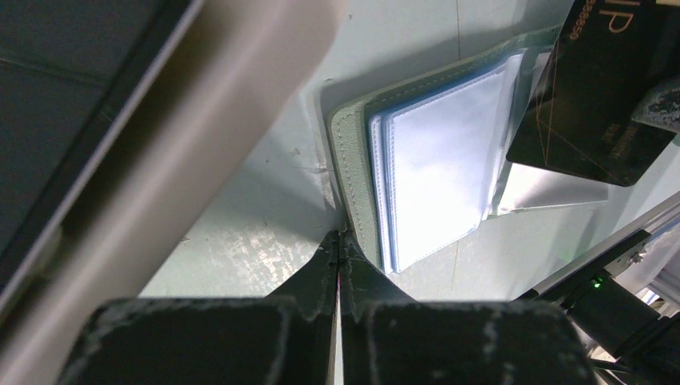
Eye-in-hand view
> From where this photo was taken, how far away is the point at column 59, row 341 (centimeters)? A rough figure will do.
I'd estimate 11 cm.
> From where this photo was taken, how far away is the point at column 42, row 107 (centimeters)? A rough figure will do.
I'd estimate 8 cm.
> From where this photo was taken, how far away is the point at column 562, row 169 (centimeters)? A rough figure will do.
I'd estimate 15 cm.
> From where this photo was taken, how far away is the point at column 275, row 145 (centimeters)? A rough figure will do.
I'd estimate 11 cm.
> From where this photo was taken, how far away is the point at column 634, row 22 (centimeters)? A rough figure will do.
I'd estimate 12 cm.
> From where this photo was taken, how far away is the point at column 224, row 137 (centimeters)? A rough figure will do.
I'd estimate 10 cm.
